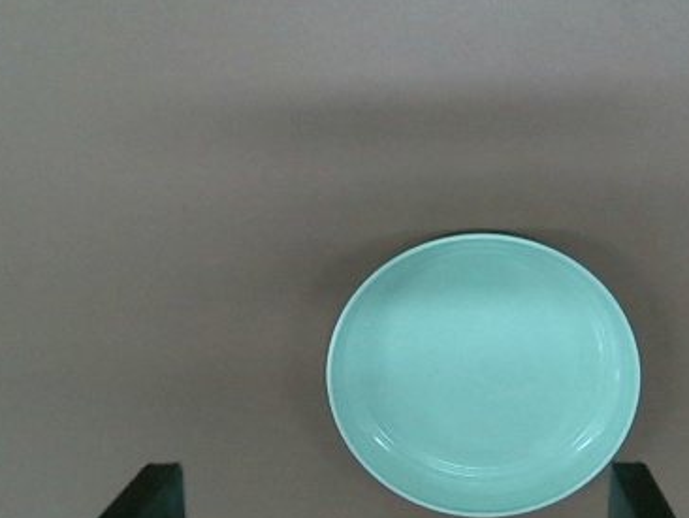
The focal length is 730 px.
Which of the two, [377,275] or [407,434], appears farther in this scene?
[407,434]

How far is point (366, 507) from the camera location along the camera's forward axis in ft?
1.740

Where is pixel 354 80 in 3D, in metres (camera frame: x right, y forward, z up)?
(0.007, 0.435, 0.108)

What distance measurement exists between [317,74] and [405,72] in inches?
2.10

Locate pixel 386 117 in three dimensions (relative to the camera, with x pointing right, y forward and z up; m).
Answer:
(0.026, 0.440, 0.086)

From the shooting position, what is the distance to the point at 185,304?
502mm

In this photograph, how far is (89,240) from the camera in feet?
1.634

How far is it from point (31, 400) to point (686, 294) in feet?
1.473

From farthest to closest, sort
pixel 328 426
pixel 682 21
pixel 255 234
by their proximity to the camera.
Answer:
pixel 328 426 > pixel 255 234 > pixel 682 21

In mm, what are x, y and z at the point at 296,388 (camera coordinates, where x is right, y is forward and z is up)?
(-31, 509, -87)

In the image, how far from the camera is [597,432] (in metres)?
0.467

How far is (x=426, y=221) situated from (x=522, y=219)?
6.0 cm

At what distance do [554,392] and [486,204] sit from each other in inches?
5.28

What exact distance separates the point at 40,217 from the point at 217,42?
166mm

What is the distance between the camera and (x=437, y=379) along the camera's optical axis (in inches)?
19.04

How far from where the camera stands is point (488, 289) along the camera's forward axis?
0.457 m

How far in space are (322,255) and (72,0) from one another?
214 millimetres

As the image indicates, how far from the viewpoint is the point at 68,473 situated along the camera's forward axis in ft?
1.836

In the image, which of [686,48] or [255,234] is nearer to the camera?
[686,48]

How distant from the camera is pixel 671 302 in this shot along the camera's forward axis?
0.446 m

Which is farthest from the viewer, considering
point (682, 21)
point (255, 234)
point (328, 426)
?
point (328, 426)

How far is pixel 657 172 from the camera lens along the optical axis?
1.384 feet

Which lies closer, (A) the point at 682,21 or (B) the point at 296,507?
(A) the point at 682,21
